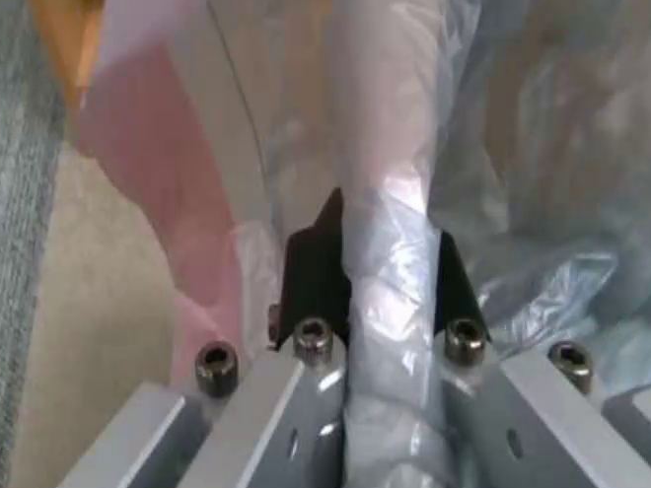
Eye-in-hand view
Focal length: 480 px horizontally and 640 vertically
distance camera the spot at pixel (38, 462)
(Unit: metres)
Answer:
Around 0.349 m.
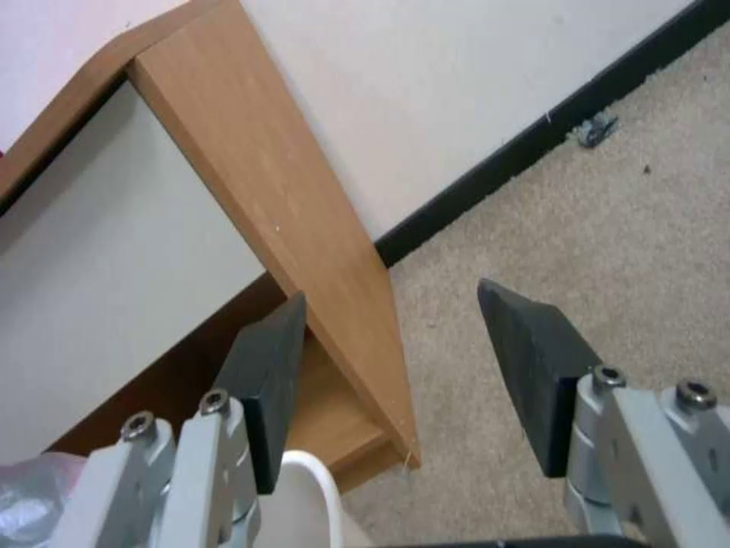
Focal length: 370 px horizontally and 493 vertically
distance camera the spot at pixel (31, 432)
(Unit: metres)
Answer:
Around 0.394 m.
